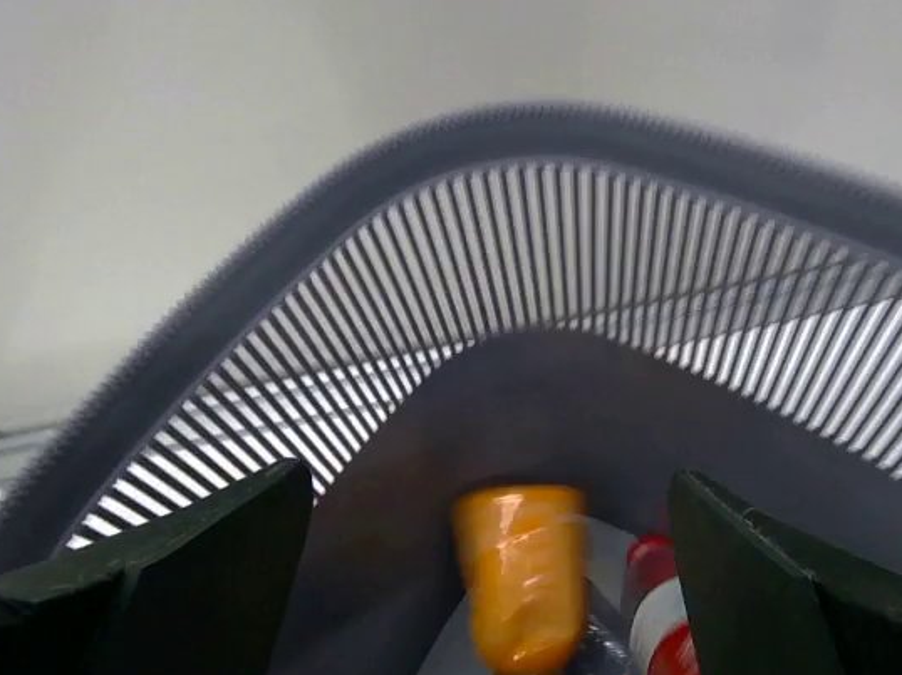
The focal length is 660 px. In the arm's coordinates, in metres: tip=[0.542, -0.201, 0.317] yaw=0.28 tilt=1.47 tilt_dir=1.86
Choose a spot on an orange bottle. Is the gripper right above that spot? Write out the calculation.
Orange bottle: at (518, 533)
Spot straight below the gripper: (530, 645)
Offset right in the image ≈ -0.005 m
Offset up in the image ≈ 0.048 m
Image right, in the arm's axes = (cos(yaw), sin(yaw)) = (cos(0.28), sin(0.28)) = (0.961, 0.276)
Image up, in the arm's axes = (-sin(yaw), cos(yaw)) = (-0.276, 0.961)
Move = offset right * image right + offset up * image up = -0.005 * (0.961, 0.276) + 0.048 * (-0.276, 0.961) = (-0.018, 0.045) m
Goal = tip + move = (0.542, -0.201) + (-0.018, 0.045) = (0.524, -0.156) m
Distance to move = sqrt((-0.018)^2 + 0.045^2) = 0.048 m
Lined up (within 0.02 m)? 0.048 >= 0.02, so no
